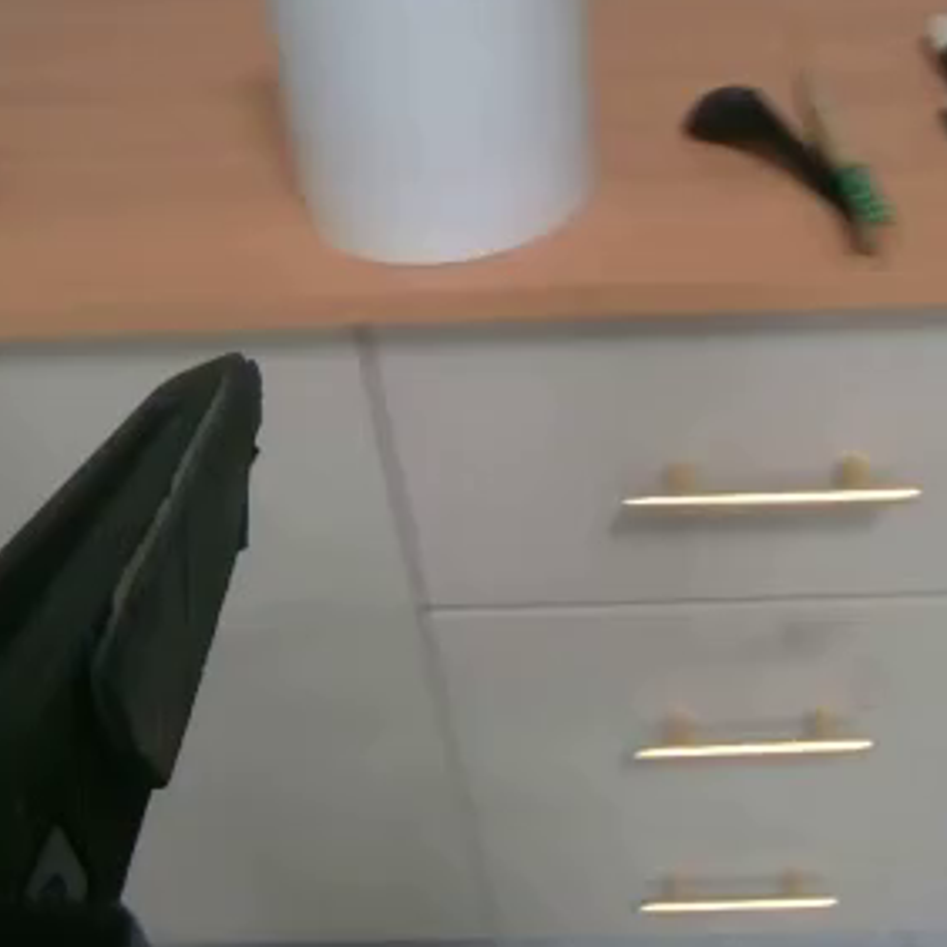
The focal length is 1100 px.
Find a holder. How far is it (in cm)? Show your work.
Pixel: (408, 21)
Edge pixels: (279, 45), (584, 27)
Apparent span = √((584 - 279)² + (45 - 27)²) = 306 px
True span ≈ 12.3 cm
Depth = focal length × true span / apparent span = 1100 × 12.3 / 306 = 44.2 cm
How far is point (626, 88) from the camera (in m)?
0.600
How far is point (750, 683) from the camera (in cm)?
65.1
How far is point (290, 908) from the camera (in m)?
0.837
